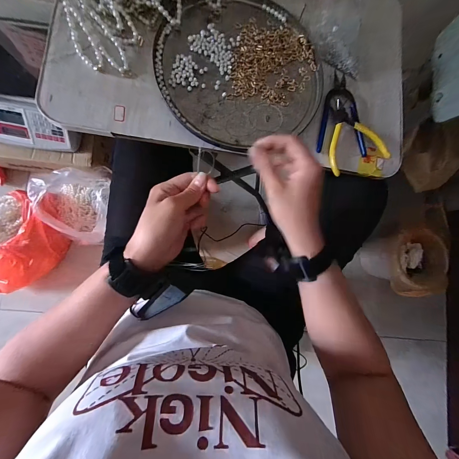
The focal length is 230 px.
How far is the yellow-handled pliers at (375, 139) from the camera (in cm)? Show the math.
Edges: (338, 98), (338, 176)
Physical span parallel to the image plane ≈ 13.0 cm
Span in the image = 176 - 98 = 78 px
Distance = focal length × physical span / span in the image = 230 × 13.0 / 78 = 38.3 cm
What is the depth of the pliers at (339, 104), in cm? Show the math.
Edges: (334, 71), (365, 157)
Physical span parallel to the image plane ≈ 15.4 cm
Span in the image = √((365 - 334)² + (157 - 71)²) = 91 px
Distance = focal length × physical span / span in the image = 230 × 15.4 / 91 = 38.9 cm
